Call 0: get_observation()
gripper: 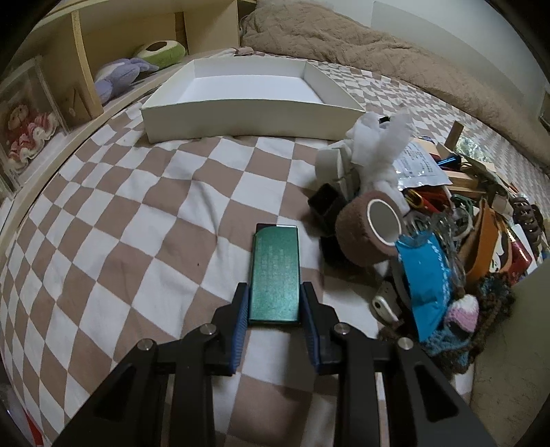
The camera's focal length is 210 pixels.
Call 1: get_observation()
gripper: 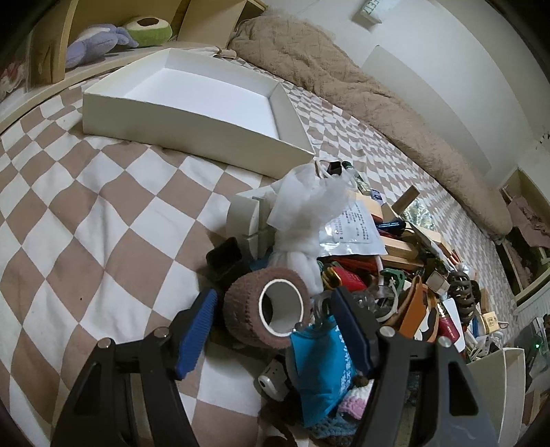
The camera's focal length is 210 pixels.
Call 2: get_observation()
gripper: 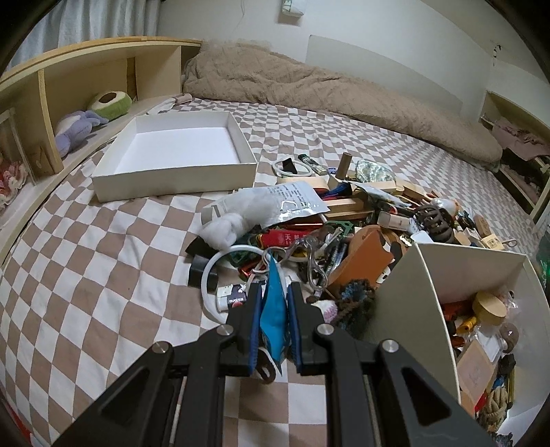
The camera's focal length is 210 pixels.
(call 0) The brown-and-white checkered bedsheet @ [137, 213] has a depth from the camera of 14.8cm.
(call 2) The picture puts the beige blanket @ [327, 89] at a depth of 75.4cm.
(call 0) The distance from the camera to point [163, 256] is 12.9cm.
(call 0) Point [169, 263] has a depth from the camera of 12.7cm.
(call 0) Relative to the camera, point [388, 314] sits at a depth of 11.2cm.
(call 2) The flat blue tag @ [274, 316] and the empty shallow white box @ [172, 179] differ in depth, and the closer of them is the flat blue tag.
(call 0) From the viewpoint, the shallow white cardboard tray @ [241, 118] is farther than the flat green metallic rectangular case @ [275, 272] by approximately 8.1cm.
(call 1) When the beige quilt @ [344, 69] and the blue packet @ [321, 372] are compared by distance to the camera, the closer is the blue packet.
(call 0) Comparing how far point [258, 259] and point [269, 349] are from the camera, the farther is point [258, 259].
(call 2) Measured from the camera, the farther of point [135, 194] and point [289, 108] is point [289, 108].
